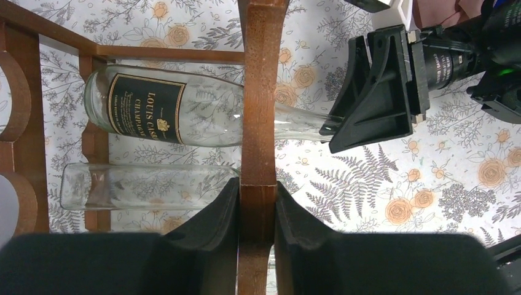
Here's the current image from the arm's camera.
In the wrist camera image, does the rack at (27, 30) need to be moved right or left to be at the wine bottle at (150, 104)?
right
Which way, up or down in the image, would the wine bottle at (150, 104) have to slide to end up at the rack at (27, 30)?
up
